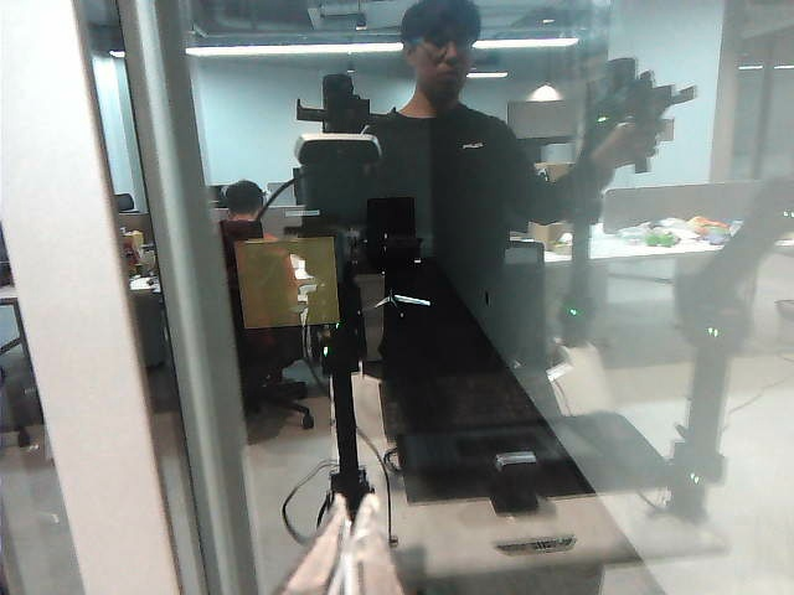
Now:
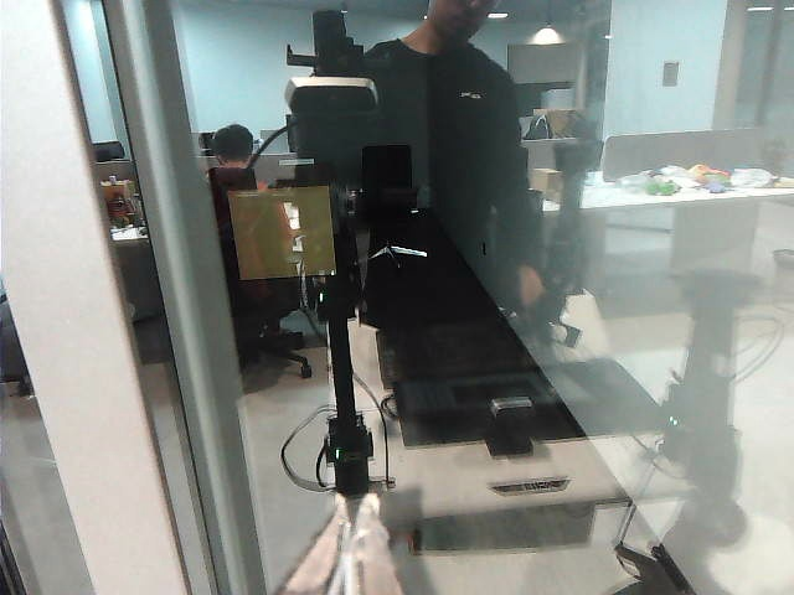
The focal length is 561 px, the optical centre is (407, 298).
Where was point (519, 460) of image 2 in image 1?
[524, 518]
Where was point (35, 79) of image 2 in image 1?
[63, 135]
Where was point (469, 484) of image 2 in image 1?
[473, 542]
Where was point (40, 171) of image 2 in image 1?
[64, 221]
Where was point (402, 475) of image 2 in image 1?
[405, 533]
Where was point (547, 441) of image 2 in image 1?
[553, 498]
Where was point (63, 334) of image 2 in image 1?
[77, 380]
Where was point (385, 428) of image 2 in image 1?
[387, 483]
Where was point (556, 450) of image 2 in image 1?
[562, 507]
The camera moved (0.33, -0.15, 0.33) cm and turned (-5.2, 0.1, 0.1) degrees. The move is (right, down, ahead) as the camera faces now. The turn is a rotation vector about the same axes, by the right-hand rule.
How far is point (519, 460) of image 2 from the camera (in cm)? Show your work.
In image 1: (524, 518)
Lens distortion: small
Corrected for the turn = (524, 518) rotated by (5.2, -0.1, -0.1) degrees = (520, 461)
Disparity in x = 520 - 519 = 1 px, too small to triangulate
Estimated depth ≈ 108.3 cm
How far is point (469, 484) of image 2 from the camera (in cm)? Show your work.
In image 1: (473, 542)
Lens distortion: small
Corrected for the turn = (473, 542) rotated by (5.2, -0.1, -0.1) degrees = (470, 483)
Disparity in x = 470 - 469 = 1 px, too small to triangulate
Estimated depth ≈ 103.1 cm
